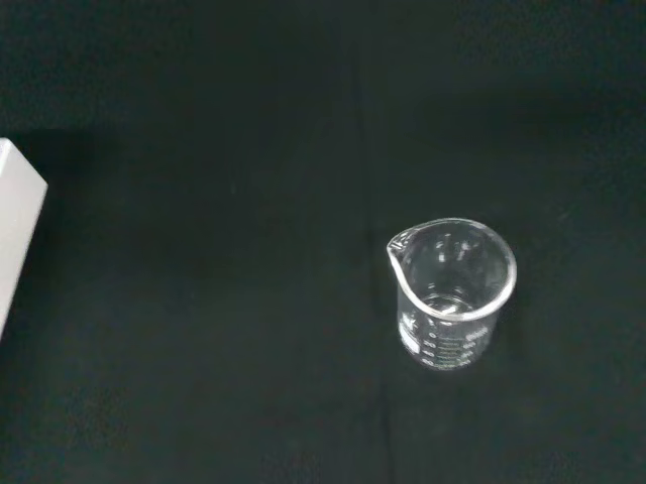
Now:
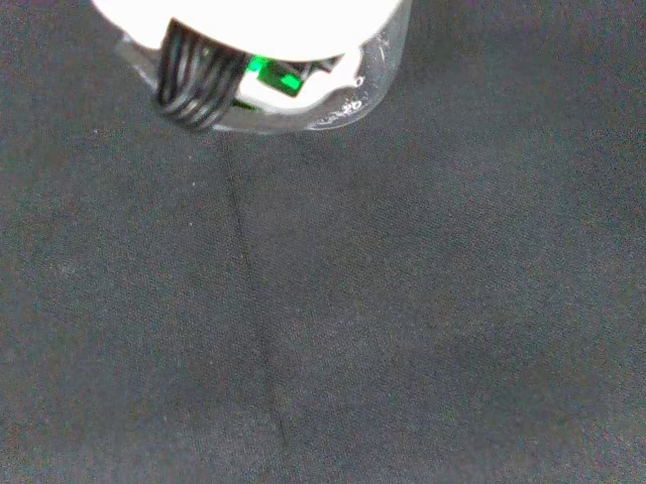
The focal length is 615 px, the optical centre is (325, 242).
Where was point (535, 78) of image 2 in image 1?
[574, 363]
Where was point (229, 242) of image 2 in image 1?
[381, 436]
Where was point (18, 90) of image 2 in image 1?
[276, 329]
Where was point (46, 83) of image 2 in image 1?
[292, 327]
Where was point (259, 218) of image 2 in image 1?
[400, 424]
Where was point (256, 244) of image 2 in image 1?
[396, 440]
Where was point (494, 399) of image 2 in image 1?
out of view
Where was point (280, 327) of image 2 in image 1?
out of view
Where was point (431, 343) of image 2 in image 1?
out of view
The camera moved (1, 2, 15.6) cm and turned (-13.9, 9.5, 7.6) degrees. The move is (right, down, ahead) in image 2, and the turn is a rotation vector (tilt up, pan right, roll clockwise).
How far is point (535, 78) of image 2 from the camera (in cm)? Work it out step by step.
In image 1: (574, 363)
Lens distortion: small
Corrected for the turn = (574, 363) rotated by (13.9, -9.5, -7.6) degrees = (463, 185)
Shift in y = 185 - 78 = 107 px
Pixels from centre = 185 - 242 = -57 px
Depth = (focal length × move down - pixels from centre × move ahead) / shift = (615 × 2 - (-57) × 15.6) / 107 = (1230 - (-889.2)) / 107 = 2119.2 / 107 = 19.8 cm
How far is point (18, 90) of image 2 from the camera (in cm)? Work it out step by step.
In image 1: (276, 329)
Lens distortion: small
Corrected for the turn = (276, 329) rotated by (13.9, -9.5, -7.6) degrees = (174, 192)
Shift in x = 174 - 18 = 156 px
Pixels from centre = 174 - 325 = -151 px
Depth = (focal length × move right - pixels from centre × move ahead) / shift = (615 × 1 - (-151) × 15.6) / 156 = (615 - (-2355.6)) / 156 = 2970.6 / 156 = 19.0 cm
